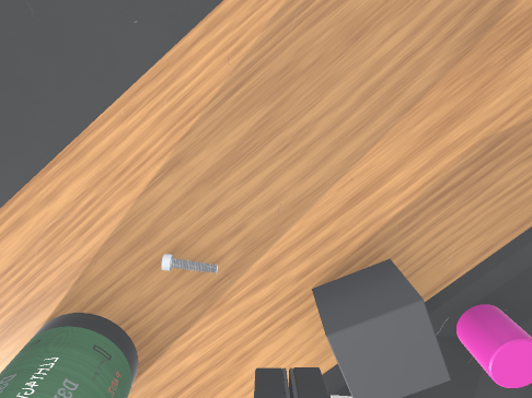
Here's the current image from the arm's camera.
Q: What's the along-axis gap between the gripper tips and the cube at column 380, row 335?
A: Approx. 7.2 centimeters.
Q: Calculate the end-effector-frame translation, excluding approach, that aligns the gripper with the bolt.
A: 4.7 centimeters left, then 0.0 centimeters up.
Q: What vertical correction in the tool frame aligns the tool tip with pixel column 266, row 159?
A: 6.0 centimeters up.
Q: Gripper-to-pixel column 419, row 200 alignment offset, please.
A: 8.5 centimeters right, then 3.6 centimeters up.
